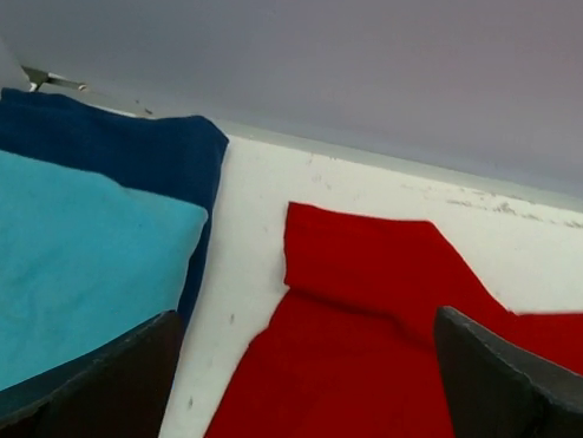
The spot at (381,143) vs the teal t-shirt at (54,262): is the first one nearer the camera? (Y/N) N
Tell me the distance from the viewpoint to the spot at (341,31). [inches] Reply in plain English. Measured from the camera, the spot at (341,31) is 12.9 inches away.
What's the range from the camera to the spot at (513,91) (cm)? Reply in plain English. Relative to the camera, the spot at (513,91) sits at a depth of 33.2 centimetres.
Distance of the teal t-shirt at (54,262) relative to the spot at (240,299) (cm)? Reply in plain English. The vector from the spot at (240,299) to the teal t-shirt at (54,262) has a length of 12.3 centimetres.
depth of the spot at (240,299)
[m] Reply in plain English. In this image, the depth of the spot at (240,299) is roughly 0.342 metres.
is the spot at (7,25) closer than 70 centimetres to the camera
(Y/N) Y
